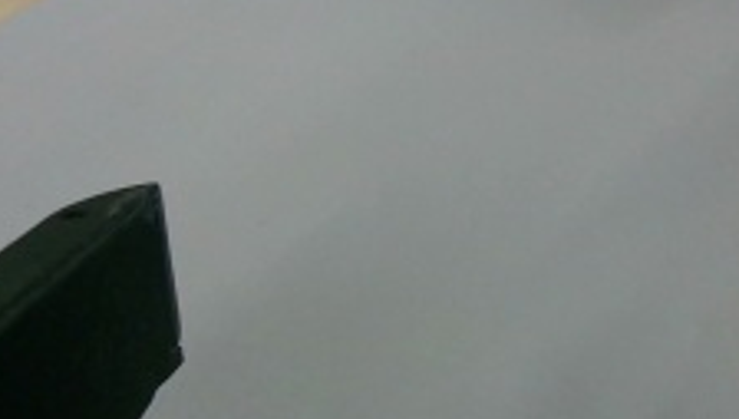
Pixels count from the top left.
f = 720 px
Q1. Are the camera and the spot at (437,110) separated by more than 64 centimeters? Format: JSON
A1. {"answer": false}

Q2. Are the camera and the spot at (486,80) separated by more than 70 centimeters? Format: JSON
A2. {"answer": false}

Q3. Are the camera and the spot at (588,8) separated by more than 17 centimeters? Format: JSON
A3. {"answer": true}

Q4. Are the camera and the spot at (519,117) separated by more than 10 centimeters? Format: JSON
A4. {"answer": true}

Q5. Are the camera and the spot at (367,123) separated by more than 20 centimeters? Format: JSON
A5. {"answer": true}

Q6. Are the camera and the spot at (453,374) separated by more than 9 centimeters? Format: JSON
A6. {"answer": true}

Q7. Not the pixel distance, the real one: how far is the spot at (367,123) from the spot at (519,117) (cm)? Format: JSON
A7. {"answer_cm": 5.8}

